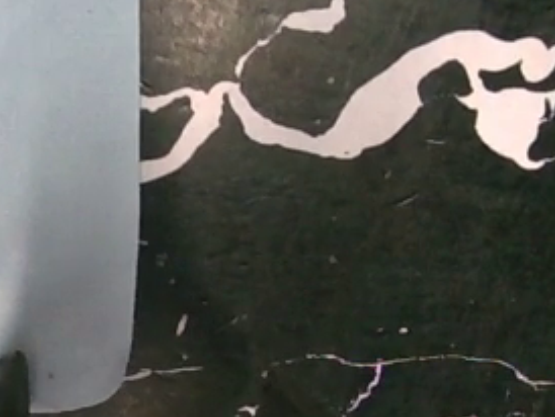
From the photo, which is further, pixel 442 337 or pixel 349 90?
pixel 442 337

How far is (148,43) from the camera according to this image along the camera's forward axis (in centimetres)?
13.0

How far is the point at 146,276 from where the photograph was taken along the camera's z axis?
0.473 feet

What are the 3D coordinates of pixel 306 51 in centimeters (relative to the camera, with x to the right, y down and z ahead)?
(0.4, -2.6, 14.0)

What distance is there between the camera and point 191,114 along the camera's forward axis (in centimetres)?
13.6

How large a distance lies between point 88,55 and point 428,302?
8.4cm

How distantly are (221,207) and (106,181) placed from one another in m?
0.02

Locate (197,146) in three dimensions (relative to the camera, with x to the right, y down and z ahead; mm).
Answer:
(-14, -11, 139)

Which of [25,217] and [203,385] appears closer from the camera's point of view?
[25,217]

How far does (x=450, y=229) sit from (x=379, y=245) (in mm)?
15

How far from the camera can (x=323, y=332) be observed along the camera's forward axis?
0.16m

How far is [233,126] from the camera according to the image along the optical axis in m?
0.14

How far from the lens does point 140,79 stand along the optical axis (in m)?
0.13

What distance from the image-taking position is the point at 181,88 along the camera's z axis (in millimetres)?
134

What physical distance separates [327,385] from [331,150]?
1.98 inches

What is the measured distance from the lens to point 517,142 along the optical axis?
160mm

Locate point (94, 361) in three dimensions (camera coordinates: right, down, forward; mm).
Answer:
(-35, 29, 146)

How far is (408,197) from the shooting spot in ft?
0.51

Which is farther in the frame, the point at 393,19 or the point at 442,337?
the point at 442,337
